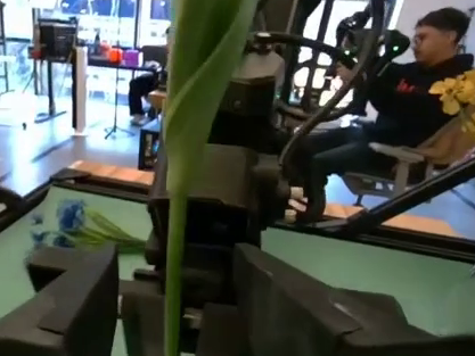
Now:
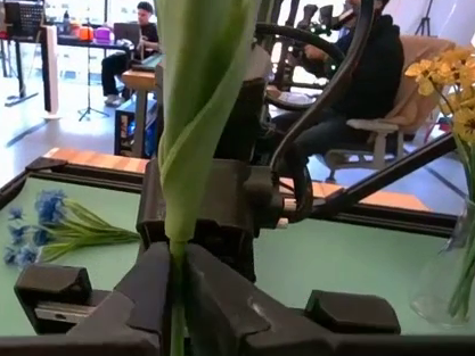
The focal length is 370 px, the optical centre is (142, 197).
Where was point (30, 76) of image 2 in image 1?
[60, 95]
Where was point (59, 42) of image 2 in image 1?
[90, 63]
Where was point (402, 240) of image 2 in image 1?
[428, 265]
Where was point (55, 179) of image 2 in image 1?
[77, 189]
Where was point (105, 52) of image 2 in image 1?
[133, 74]
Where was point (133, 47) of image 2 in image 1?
[161, 69]
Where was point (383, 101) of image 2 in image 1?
[414, 127]
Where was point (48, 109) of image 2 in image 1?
[75, 127]
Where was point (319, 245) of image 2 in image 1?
[339, 265]
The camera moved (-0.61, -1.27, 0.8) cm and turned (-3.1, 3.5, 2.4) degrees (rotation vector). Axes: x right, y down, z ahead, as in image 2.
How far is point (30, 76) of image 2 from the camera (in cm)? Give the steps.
Same point in image 1: (60, 95)
Lens distortion: small
With the camera's turn undone = (60, 95) rotated by (3.1, -3.5, -2.4) degrees = (30, 75)
Shift in y = 75 - 76 = -1 px, too small to triangulate
Depth by eye ≈ 440.3 cm
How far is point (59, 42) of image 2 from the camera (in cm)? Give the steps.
Same point in image 1: (90, 63)
Lens distortion: small
With the camera's turn undone = (90, 63) rotated by (3.1, -3.5, -2.4) degrees = (59, 41)
Shift in y = 41 - 42 = -1 px, too small to triangulate
Depth by eye ≈ 377.2 cm
